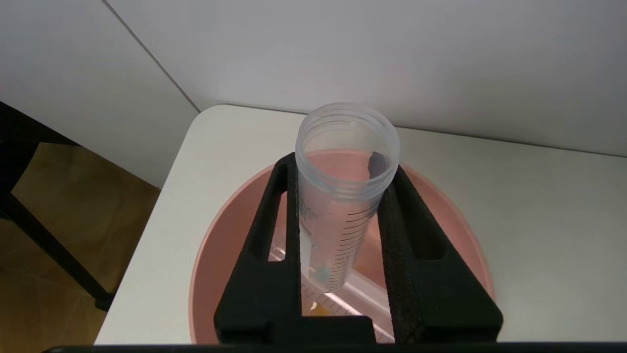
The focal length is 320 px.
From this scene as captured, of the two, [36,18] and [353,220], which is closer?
[353,220]

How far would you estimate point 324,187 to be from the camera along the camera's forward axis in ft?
0.330

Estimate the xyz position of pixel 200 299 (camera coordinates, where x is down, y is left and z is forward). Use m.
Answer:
(0.066, 0.058, 0.166)

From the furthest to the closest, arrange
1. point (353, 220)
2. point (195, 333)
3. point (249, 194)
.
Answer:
point (249, 194), point (195, 333), point (353, 220)

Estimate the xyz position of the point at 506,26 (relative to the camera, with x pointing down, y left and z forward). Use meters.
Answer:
(-0.074, -0.099, 0.158)

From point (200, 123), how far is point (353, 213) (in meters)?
0.241

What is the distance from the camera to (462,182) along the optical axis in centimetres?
24.0

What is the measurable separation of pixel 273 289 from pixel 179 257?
0.221 m

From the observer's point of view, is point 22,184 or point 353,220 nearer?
point 353,220

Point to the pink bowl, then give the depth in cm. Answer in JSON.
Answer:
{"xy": [220, 236], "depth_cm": 18.2}

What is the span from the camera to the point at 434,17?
163 millimetres

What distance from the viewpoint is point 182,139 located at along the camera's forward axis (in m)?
0.437

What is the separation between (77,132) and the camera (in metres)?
0.542

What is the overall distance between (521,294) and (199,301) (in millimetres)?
203

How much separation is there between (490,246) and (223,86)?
0.812 feet

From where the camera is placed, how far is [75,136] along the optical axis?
576mm

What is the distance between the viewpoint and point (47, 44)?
0.286 m

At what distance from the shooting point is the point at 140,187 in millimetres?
1196
